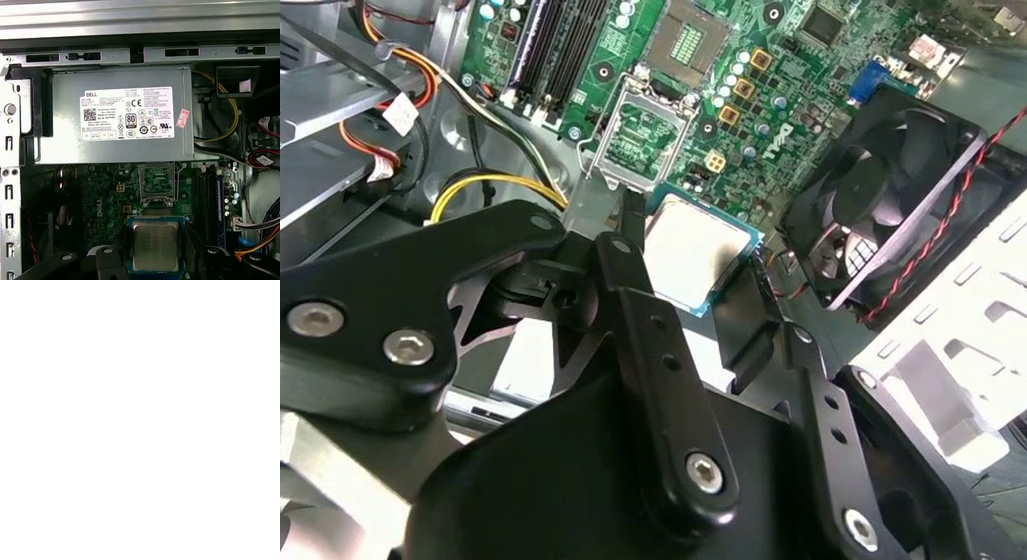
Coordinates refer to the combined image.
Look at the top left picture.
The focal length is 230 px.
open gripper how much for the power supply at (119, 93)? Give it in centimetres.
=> 7.9 cm.
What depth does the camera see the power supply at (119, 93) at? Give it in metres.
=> 0.193 m.
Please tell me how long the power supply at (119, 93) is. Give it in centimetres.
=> 11.5 cm.
